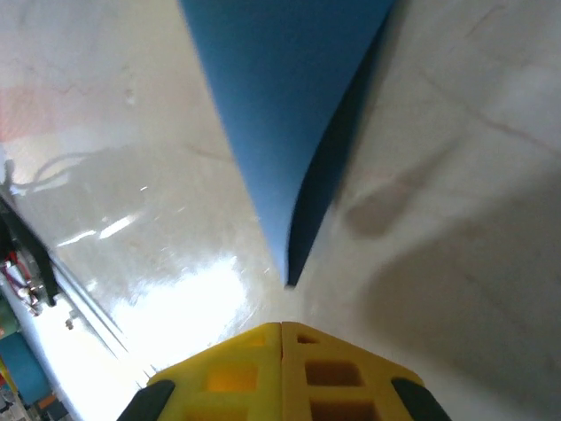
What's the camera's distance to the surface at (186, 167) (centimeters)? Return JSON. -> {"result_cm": 11}
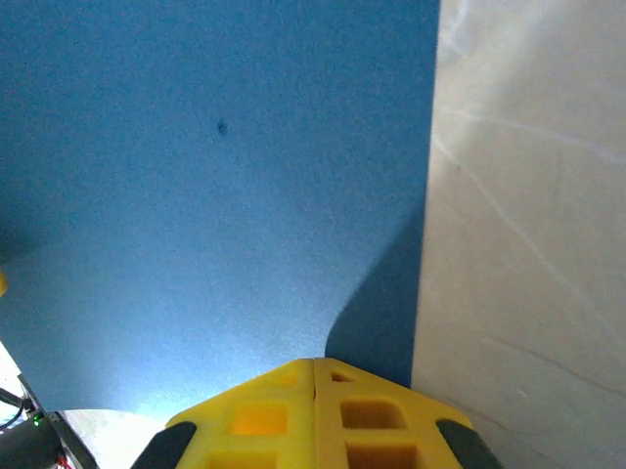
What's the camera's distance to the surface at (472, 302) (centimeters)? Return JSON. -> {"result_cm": 6}
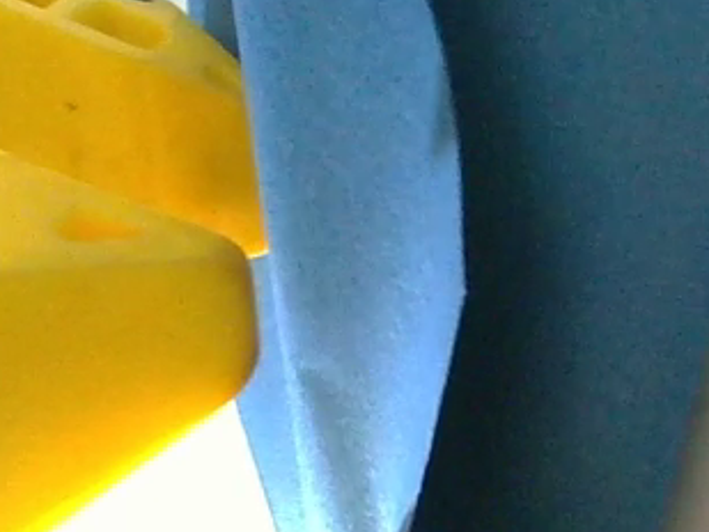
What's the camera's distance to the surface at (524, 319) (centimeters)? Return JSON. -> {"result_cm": 8}
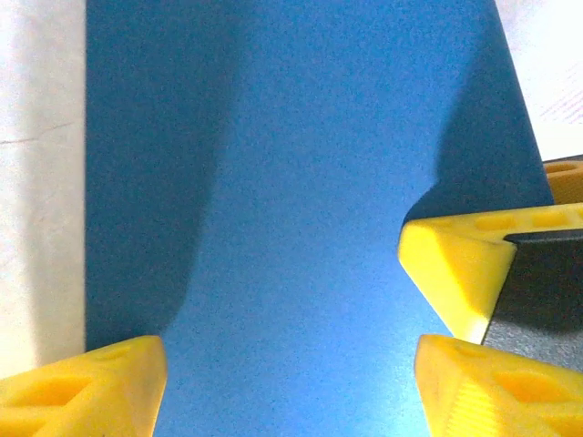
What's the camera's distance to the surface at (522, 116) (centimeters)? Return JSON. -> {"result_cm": 12}
